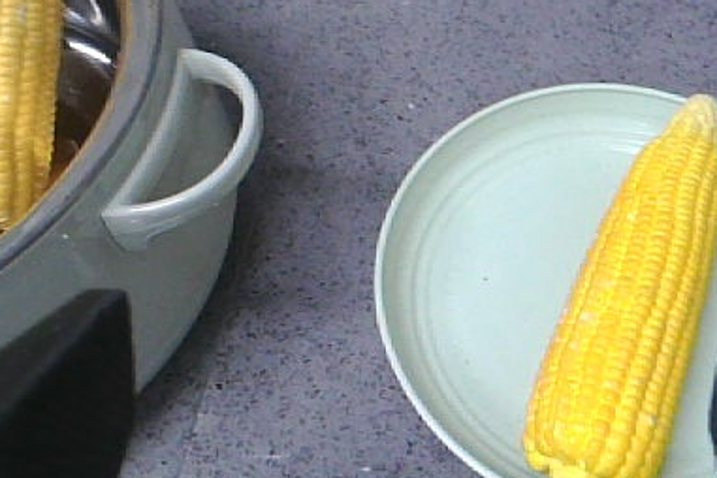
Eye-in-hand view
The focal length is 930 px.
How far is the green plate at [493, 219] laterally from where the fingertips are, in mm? Estimate: 26mm to the right.
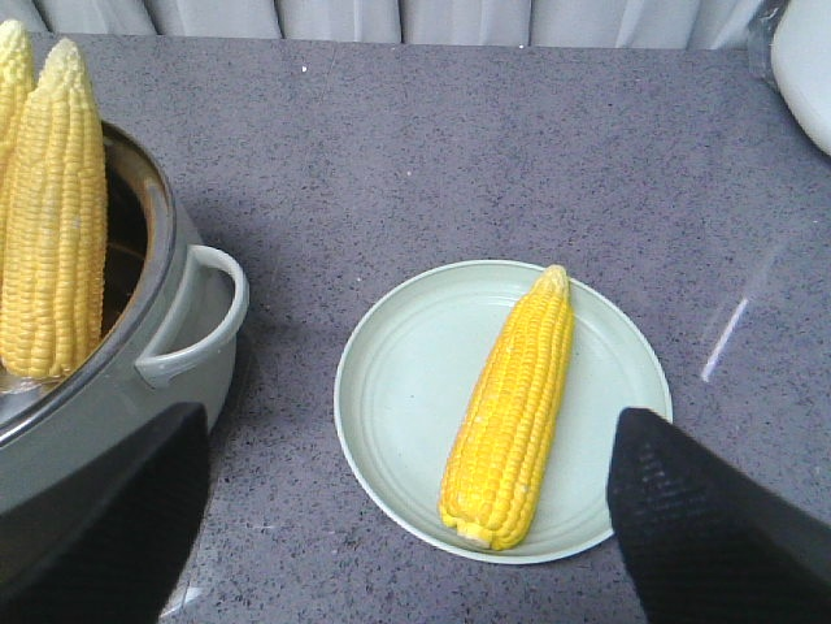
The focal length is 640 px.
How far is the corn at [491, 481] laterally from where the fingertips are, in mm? Estimate: 37mm to the right.
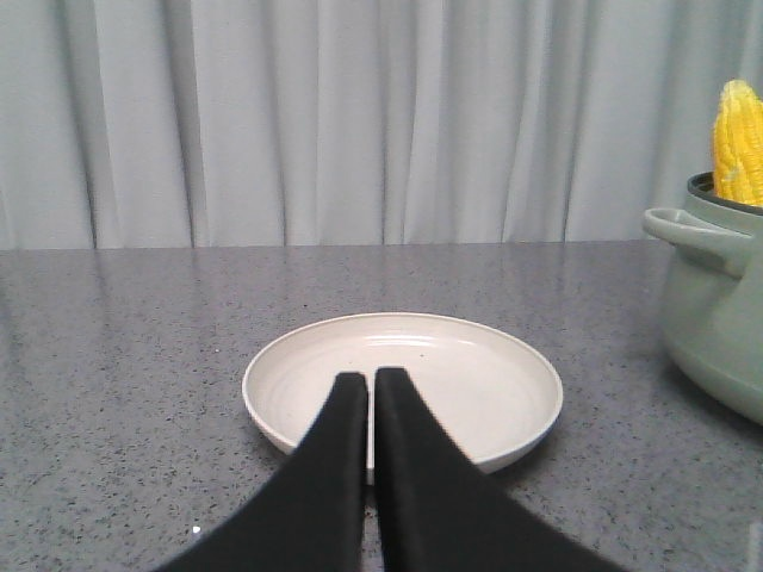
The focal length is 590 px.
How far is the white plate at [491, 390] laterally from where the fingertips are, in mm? Estimate: 85mm to the right.
